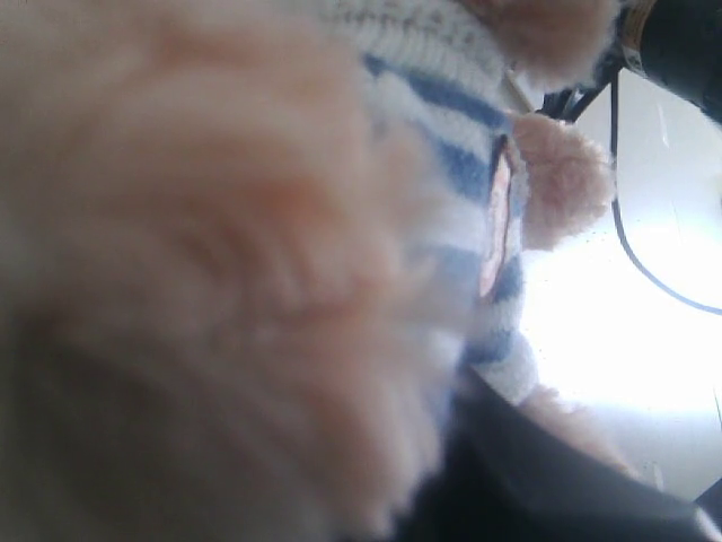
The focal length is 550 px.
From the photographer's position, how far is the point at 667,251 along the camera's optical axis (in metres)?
0.793

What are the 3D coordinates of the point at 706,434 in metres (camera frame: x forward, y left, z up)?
(0.719, -0.446, -0.241)

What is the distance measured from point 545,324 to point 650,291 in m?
0.305

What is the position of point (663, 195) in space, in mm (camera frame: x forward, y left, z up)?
(853, -464, 76)

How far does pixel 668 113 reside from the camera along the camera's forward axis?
1030mm

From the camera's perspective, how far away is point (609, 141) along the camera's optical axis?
71.3 cm

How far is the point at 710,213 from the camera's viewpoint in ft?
3.573

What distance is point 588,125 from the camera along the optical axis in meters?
0.659

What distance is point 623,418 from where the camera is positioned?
1.758 ft

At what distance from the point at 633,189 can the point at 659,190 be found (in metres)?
0.136

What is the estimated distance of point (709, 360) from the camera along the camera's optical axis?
0.814 m

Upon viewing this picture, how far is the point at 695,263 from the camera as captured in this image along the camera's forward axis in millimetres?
903

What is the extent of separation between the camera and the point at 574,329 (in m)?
0.502

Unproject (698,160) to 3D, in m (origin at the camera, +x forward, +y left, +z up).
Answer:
(1.133, -0.686, 0.172)

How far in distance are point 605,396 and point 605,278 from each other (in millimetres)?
131

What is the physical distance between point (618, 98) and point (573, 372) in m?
0.486
